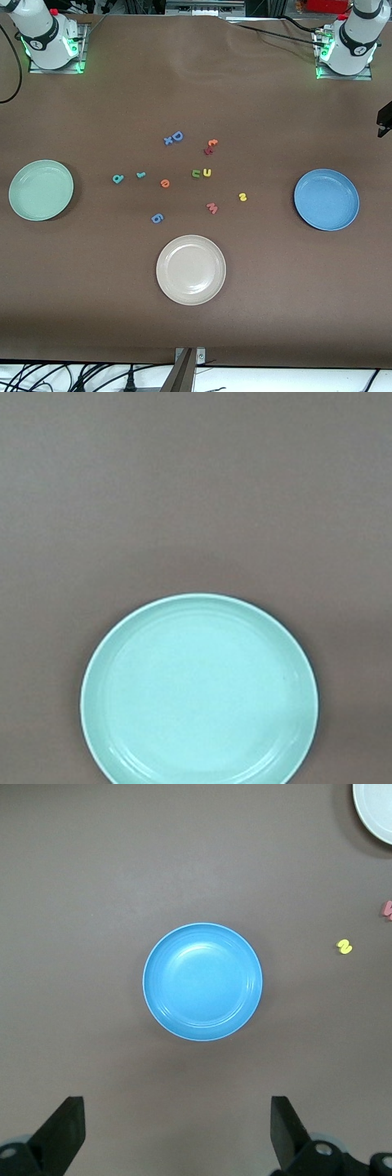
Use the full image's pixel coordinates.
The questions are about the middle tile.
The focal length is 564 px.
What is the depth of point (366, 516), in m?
0.464
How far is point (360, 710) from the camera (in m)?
0.508
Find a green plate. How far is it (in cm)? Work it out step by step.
Pixel: (199, 704)
Endpoints: (80, 706), (318, 706)
Size in pixels = 318 - 80 = 238 px
Real size ≈ 20.2 cm
Depth = focal length · real size / size in pixels = 564 · 20.2 / 238 = 47.9 cm
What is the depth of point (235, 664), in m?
0.488
